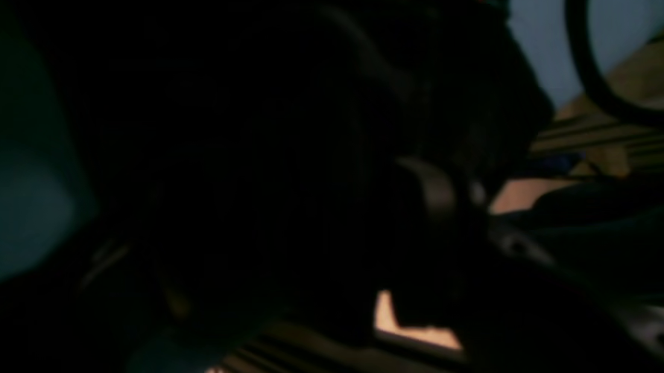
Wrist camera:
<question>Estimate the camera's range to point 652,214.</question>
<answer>75.7 cm</answer>
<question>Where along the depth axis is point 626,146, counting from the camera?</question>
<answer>81.7 cm</answer>
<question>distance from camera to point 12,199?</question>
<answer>10.7 cm</answer>
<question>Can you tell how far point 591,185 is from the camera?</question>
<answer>91.1 cm</answer>
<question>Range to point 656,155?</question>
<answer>79.0 cm</answer>
